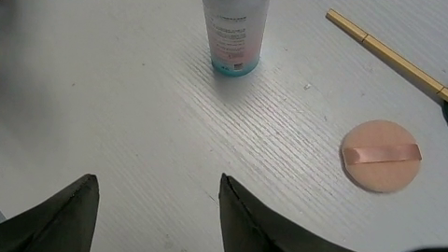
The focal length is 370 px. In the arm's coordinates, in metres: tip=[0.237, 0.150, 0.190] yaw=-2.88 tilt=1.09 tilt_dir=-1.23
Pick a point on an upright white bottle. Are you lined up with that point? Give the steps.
Upright white bottle: at (237, 2)
Spot straight below the gripper: (196, 201)
Gap right in the picture ~ 0.036 m
Gap up in the picture ~ 0.111 m
Picture right, in the arm's axes = (cos(yaw), sin(yaw)) = (cos(-2.88), sin(-2.88)) = (-0.966, -0.259)
Picture up, in the arm's axes = (-sin(yaw), cos(yaw)) = (0.259, -0.966)
Move = gap right * picture right + gap up * picture up = 0.036 * (-0.966, -0.259) + 0.111 * (0.259, -0.966) = (-0.006, -0.117) m
Goal = tip + move = (0.237, 0.150) + (-0.006, -0.117) = (0.231, 0.033) m
Length of the move = sqrt((-0.006)**2 + (-0.117)**2) = 0.117 m
Lined up (within 0.02 m)? 0.117 >= 0.02, so no
